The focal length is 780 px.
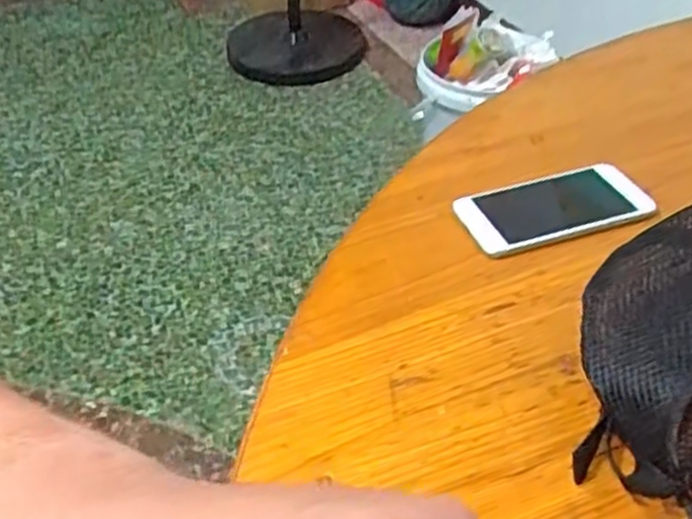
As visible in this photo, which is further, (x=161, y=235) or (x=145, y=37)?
(x=145, y=37)

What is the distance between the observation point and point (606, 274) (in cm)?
45.1

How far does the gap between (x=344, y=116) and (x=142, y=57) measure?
0.724 metres

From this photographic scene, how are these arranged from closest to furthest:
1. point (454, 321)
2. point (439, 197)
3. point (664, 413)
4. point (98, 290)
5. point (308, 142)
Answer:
point (664, 413) < point (454, 321) < point (439, 197) < point (98, 290) < point (308, 142)

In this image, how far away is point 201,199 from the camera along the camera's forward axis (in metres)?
1.829

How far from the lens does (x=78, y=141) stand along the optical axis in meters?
2.039

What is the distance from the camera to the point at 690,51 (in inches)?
28.55

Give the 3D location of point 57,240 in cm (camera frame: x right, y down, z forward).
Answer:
(-65.3, -4.4, 173.2)

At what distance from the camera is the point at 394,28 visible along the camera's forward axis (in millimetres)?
2334

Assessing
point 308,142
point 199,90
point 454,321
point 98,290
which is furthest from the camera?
point 199,90

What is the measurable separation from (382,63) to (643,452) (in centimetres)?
197.3

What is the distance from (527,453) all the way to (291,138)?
1619 mm

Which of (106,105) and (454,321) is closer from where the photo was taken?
(454,321)

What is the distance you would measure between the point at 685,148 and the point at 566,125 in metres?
0.091

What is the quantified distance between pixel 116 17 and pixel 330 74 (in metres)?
0.863

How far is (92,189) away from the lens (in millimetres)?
1850

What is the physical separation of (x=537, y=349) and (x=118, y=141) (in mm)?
1740

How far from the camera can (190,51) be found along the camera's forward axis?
2.309m

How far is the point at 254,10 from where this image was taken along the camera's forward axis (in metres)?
2.445

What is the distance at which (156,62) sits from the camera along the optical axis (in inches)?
91.54

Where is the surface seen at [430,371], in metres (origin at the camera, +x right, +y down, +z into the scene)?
(0.050, 0.066, 0.461)

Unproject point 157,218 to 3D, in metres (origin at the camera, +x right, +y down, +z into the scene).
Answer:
(-0.439, -0.096, 1.793)
